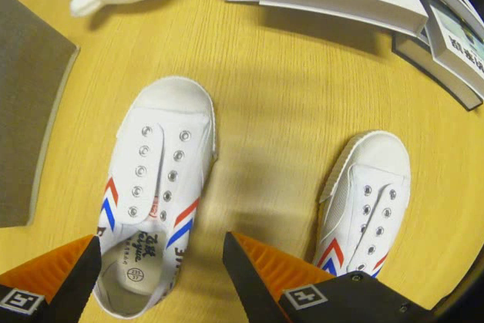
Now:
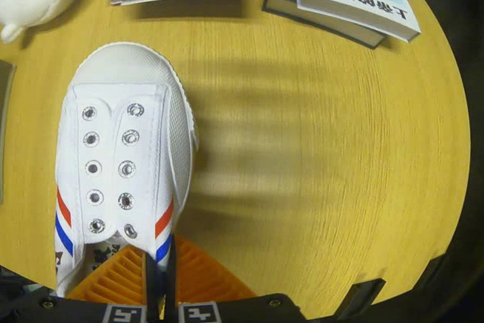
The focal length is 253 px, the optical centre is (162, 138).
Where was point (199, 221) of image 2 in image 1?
hidden
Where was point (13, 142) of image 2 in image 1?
[60, 150]
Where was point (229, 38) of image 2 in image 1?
[366, 74]
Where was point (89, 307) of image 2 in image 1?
on the gripper
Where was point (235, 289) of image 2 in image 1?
on the gripper
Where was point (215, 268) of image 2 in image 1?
on the gripper
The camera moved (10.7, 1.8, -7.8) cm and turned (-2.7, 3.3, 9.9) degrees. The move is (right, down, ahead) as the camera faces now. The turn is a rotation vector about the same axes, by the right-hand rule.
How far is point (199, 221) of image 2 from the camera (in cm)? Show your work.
Same point in image 1: hidden, so can't triangulate
Depth ≈ 27.2 cm
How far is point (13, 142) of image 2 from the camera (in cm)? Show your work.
Same point in image 1: (60, 150)
Lens distortion: too large to triangulate
Depth ≈ 36.6 cm
